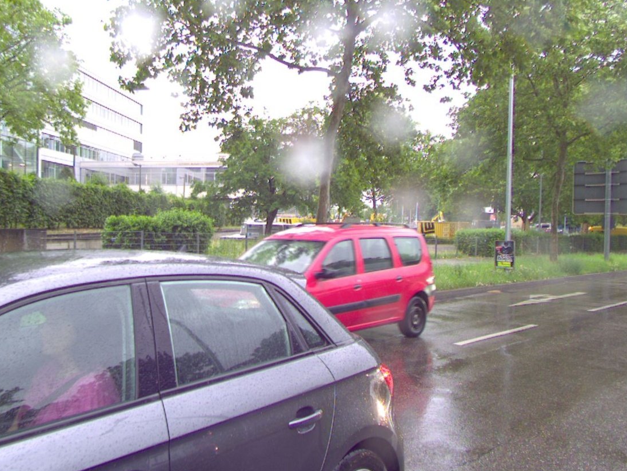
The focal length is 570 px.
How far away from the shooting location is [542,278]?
19.4 meters

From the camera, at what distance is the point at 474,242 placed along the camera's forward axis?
130ft

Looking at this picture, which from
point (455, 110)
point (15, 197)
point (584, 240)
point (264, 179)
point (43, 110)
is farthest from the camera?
point (584, 240)

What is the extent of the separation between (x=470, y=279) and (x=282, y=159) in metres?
18.3

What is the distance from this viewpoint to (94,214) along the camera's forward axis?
2380cm

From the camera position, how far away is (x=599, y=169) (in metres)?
30.2

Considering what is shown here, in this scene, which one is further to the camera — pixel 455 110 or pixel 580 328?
pixel 455 110

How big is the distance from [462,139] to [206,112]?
16.9 metres

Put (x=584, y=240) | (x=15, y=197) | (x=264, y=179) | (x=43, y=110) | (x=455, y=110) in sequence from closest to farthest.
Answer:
1. (x=15, y=197)
2. (x=455, y=110)
3. (x=43, y=110)
4. (x=264, y=179)
5. (x=584, y=240)

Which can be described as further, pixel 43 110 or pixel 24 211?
pixel 43 110

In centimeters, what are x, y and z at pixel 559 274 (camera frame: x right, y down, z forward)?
(812, 127, 2094)

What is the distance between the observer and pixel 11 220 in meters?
17.3

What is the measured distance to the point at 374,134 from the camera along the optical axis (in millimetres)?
16095

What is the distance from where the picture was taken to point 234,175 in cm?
3290

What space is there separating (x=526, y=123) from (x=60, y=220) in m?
20.3

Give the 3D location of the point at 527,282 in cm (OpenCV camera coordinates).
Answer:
(635, 136, 1870)

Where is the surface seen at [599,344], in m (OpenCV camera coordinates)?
(3.84, 1.43, 8.62)

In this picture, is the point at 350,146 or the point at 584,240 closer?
the point at 350,146

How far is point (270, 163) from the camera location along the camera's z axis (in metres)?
38.5

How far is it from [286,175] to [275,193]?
1.44 metres

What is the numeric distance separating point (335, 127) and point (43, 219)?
36.4 ft

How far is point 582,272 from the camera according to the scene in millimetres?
22638

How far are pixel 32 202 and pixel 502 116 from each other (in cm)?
1885
